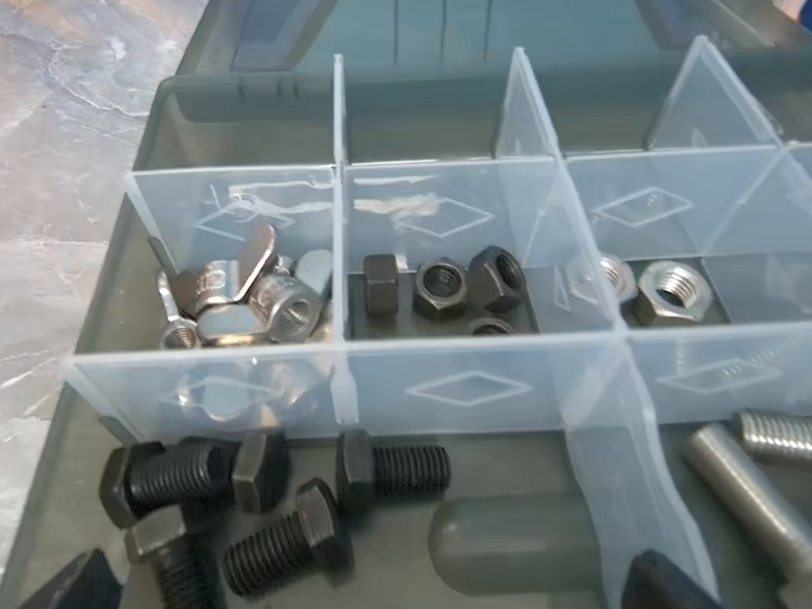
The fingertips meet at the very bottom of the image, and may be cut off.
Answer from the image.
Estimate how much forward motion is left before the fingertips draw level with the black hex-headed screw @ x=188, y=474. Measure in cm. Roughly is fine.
about 5 cm
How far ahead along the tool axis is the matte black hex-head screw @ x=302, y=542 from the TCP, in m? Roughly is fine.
about 0.04 m
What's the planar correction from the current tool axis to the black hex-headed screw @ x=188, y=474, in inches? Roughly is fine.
left by 2 in, then down by 1 in
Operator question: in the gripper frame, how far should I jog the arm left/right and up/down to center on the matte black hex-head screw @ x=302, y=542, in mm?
left by 17 mm, then down by 39 mm
